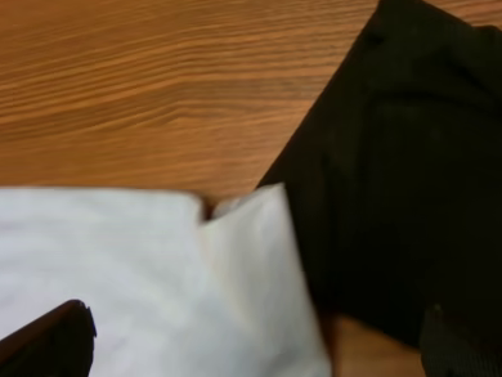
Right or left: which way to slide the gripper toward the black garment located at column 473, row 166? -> Right, judging by the image.
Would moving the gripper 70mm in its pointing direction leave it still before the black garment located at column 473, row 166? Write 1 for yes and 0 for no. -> 1
